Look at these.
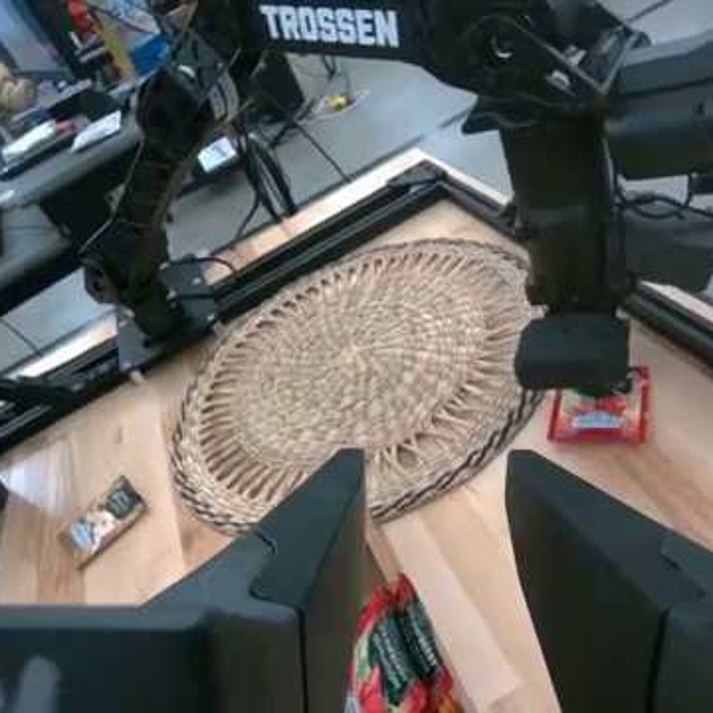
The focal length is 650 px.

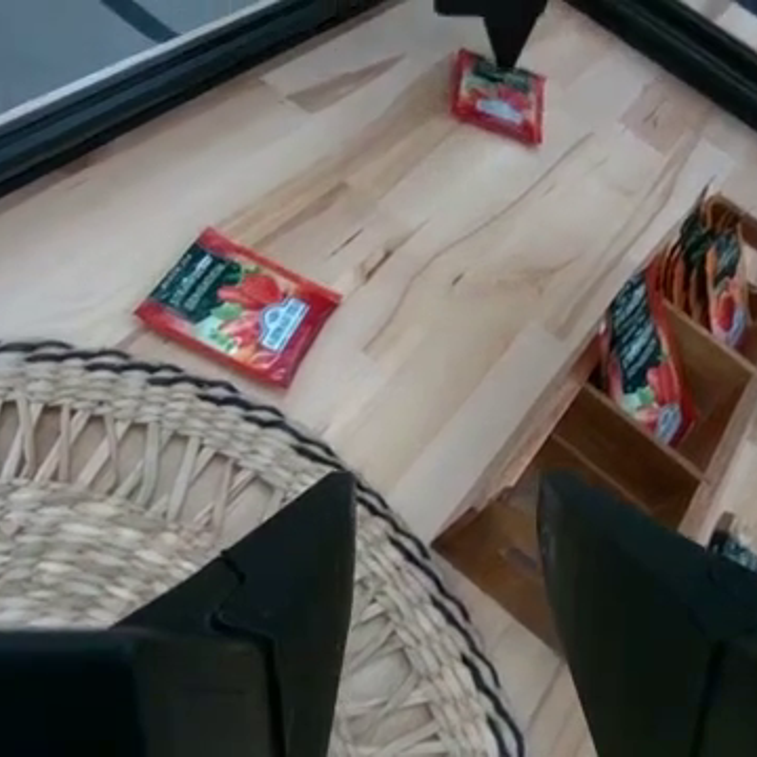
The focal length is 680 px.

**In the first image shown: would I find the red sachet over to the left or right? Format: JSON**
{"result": "right"}

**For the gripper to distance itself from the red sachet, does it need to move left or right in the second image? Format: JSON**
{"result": "right"}

